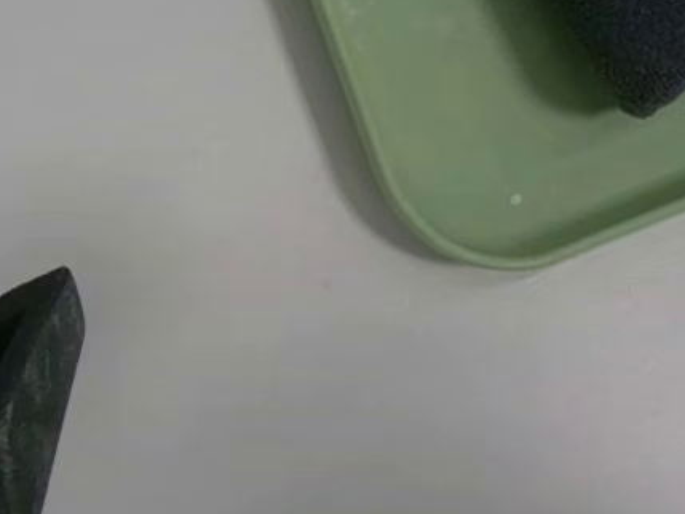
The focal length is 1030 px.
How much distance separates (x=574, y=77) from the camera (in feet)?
0.868

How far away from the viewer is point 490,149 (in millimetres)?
258

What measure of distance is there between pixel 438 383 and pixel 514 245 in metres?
0.040

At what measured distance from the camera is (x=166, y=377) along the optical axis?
0.238 metres

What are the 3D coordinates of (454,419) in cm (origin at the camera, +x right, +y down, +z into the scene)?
(2.8, 4.0, 25.3)

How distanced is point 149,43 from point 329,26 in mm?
42

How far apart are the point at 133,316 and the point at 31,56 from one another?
0.203ft

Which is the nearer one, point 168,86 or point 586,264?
point 168,86

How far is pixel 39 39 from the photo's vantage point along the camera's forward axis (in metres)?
0.236

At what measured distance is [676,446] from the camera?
0.878 feet

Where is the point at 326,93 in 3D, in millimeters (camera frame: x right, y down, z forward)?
(-3, -39, 252)

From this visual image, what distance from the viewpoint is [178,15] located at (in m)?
0.244

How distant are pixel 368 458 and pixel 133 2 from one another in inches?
4.71

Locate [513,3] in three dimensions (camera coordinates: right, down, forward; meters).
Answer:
(0.043, -0.063, 0.262)

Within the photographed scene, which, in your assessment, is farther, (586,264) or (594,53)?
(586,264)

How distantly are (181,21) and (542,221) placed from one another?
0.327 ft

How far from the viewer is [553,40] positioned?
26.4 cm

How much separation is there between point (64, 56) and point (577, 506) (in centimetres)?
16.6

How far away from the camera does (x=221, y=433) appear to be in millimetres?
240

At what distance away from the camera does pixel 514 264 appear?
24.8 cm
